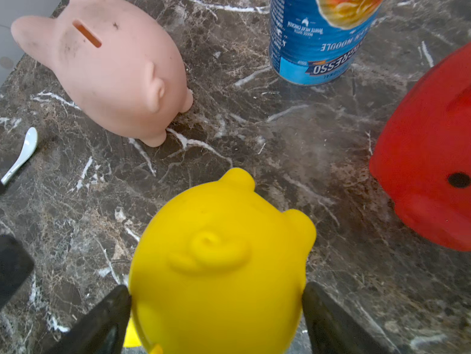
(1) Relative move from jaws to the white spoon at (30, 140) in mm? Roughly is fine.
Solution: left 240, up 15, forward 189
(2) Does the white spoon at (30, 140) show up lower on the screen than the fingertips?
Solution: no
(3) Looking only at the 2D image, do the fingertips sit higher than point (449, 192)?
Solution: no
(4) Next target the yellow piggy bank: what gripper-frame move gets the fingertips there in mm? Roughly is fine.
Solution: right 0, up 19, back 5
